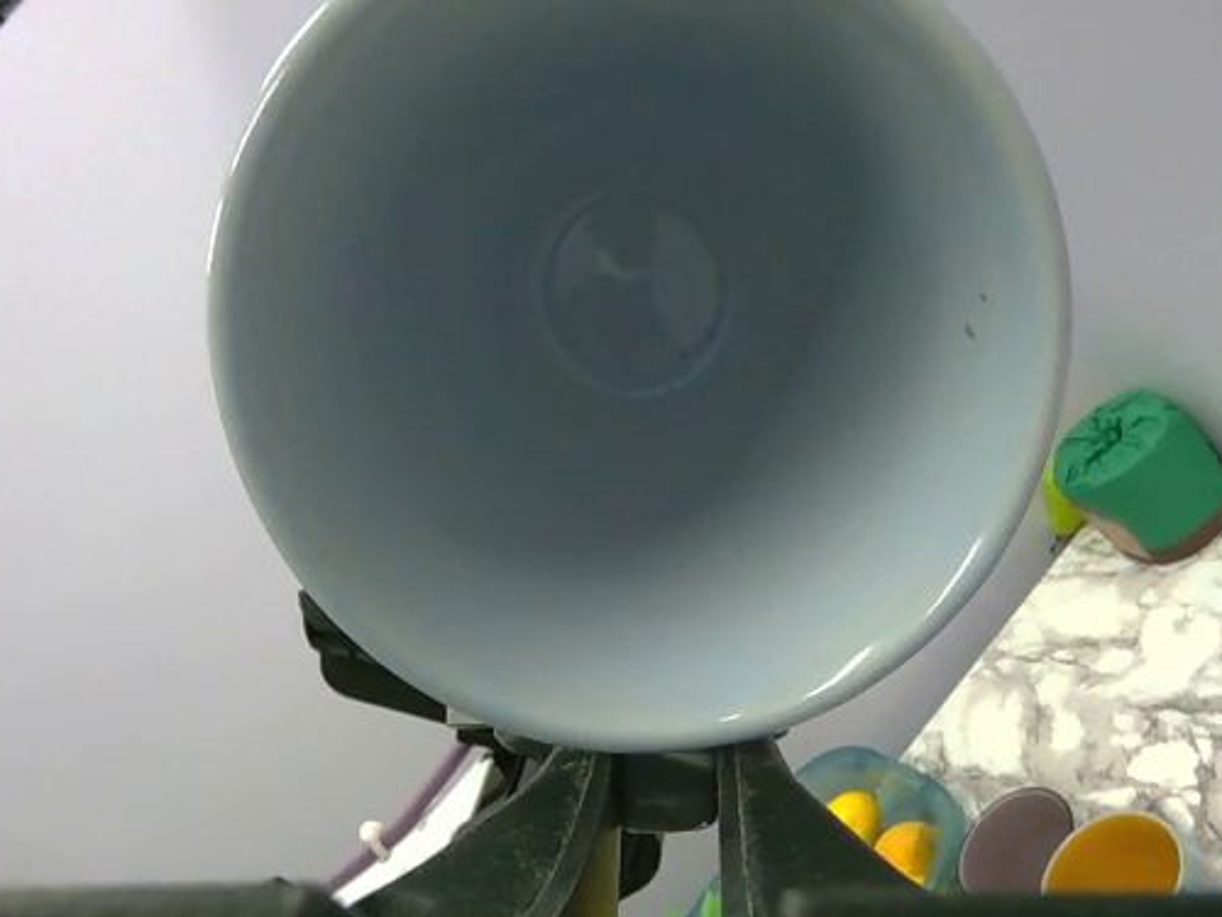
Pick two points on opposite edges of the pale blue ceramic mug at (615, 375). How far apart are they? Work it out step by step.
Actual span ≈ 8.9 cm
Opposite edges: (216, 375), (1061, 375)
Span in the image = 1061 - 216 = 845 px
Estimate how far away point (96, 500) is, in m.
0.707
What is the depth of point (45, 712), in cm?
72.2
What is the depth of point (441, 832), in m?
0.369
